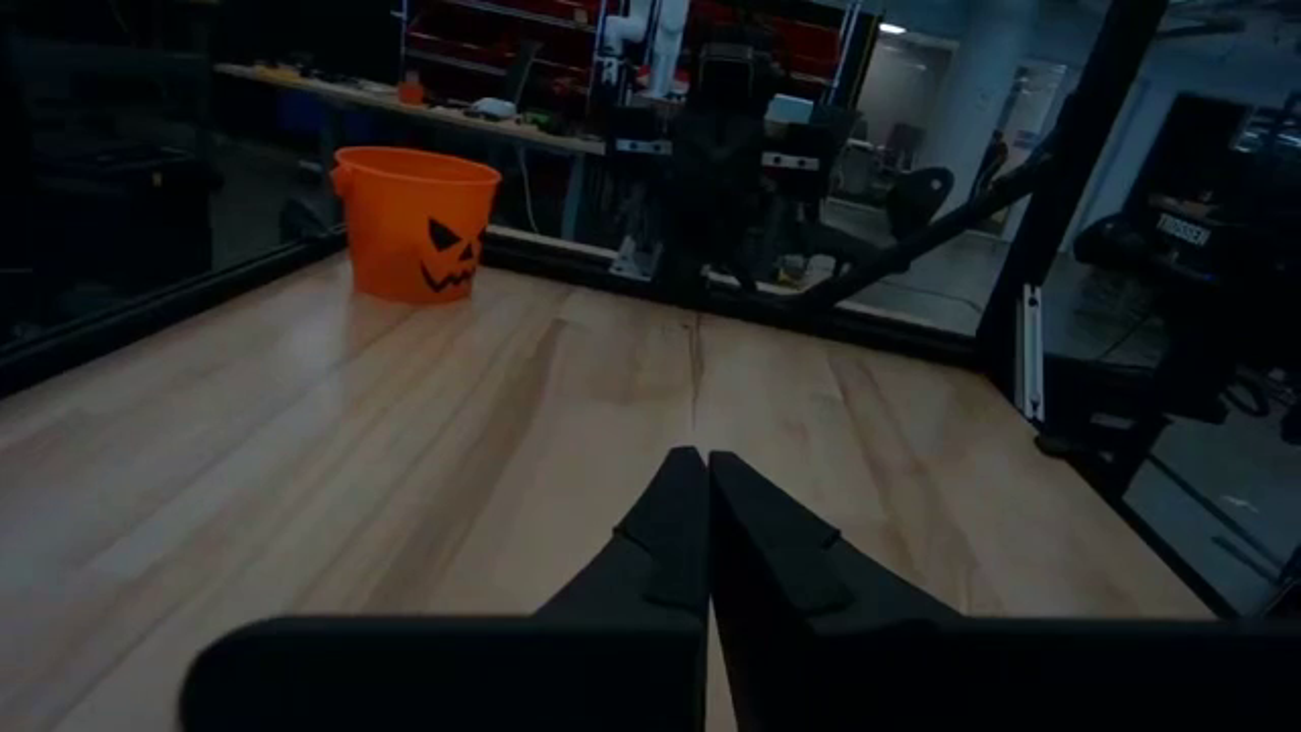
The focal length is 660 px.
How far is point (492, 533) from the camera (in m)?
0.343
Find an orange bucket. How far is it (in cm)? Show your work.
Pixel: (417, 194)
Endpoints: (347, 213), (480, 240)
Size in pixels = √((480 - 347)² + (240 - 213)²) = 136 px
Actual size ≈ 11.5 cm
Depth = focal length · actual size / size in pixels = 660 · 11.5 / 136 = 55.8 cm
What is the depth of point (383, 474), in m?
0.369
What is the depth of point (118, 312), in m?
0.442
